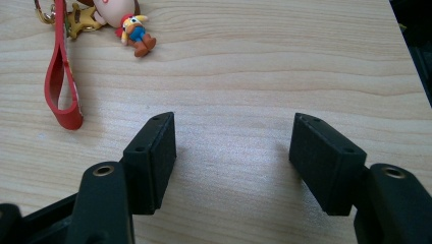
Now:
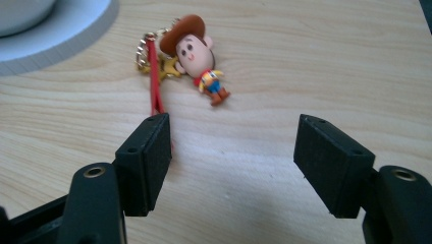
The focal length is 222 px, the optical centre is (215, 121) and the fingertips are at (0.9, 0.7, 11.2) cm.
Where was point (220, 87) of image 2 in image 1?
[144, 34]
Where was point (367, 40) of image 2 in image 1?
out of view
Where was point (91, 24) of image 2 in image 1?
out of view
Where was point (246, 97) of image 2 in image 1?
[177, 44]
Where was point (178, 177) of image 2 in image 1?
[91, 139]
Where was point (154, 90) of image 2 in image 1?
[57, 45]
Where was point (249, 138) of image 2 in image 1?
[180, 89]
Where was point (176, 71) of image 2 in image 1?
[94, 22]
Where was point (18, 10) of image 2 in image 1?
out of view
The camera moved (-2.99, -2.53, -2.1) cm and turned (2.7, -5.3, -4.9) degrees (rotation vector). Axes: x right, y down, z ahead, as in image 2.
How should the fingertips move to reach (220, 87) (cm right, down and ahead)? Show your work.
In image 1: (144, 34)
Lens distortion: small
Without the rotation = (144, 34) rotated by (-2.7, 5.3, 4.9) degrees = (174, 43)
Shift in x = 174 - 220 = -46 px
Pixels from centre = 174 - 215 = -41 px
Depth = (focal length * move right - pixels from centre * move ahead) / shift = (222 * (-2.99) - (-41) * (-2.1)) / (-46) = (-663.78 - 86.1) / (-46) = -749.88 / (-46) = 16.3 cm
Right of the camera = (x - centre x) * depth / focal length = (220 - 215) * 16.3 / 222 = 0.4 cm
Down from the camera = (y - centre y) * depth / focal length = (87 - 121) * 16.3 / 222 = -2.5 cm
Offset = (right, down, depth) - fingertips = (0.4, -2.5, 16.3) - (0.9, 0.7, 11.2) = (-0.5, -3.2, 5.1) cm
Is that point where the fingertips would close? no
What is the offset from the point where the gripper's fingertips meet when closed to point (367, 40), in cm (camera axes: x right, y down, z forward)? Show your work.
In image 1: out of view, so can't triangulate
Depth by eye: about 20.1 cm
Right of the camera: about 13.9 cm
Down from the camera: about -7.5 cm
Offset = (right, down, depth) - fingertips = (13.9, -7.5, 20.1) - (0.9, 0.7, 11.2) = (13.0, -8.2, 8.9) cm
Is that point where the fingertips would close? no
